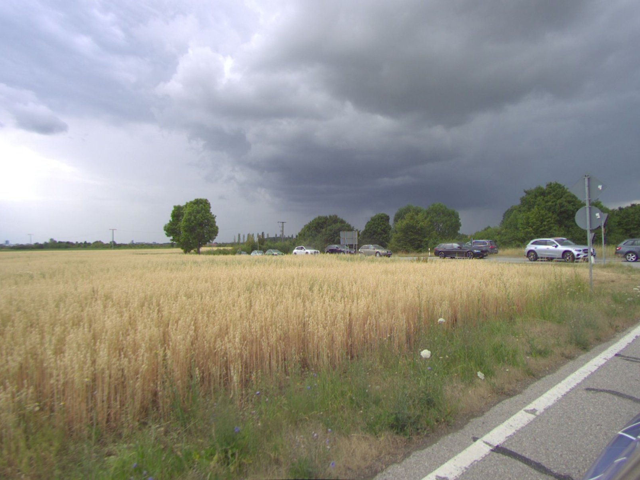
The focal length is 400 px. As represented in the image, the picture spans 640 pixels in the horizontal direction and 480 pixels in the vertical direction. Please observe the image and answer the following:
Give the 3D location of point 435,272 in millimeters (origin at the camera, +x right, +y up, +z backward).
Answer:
(2685, -729, -9342)

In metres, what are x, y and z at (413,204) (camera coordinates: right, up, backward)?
(16.83, 6.22, -72.02)

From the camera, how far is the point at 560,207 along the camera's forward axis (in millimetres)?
55569

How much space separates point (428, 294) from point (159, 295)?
410cm

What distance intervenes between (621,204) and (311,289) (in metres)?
69.9

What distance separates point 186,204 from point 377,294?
53.4 metres

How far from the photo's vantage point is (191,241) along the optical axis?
180 ft

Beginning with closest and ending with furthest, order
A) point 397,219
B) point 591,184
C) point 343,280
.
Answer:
1. point 343,280
2. point 591,184
3. point 397,219

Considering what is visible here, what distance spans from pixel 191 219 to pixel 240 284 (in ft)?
165

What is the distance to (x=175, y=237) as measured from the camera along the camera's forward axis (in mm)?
58208

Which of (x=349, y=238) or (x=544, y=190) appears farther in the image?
(x=544, y=190)

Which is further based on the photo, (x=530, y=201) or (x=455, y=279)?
(x=530, y=201)

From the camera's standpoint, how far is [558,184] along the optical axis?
57871 millimetres

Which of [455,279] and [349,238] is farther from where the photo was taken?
[349,238]

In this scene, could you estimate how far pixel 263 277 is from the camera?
21.3 ft

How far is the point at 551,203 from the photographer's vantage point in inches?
2214

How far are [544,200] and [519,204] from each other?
1046 centimetres

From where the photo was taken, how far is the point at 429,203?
64972 millimetres

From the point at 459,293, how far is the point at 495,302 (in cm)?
90

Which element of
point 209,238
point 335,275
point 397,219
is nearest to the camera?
point 335,275

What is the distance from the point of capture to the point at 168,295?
16.1 ft

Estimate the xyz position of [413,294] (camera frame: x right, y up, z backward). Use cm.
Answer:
(149, -84, -640)

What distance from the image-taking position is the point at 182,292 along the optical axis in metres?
5.15
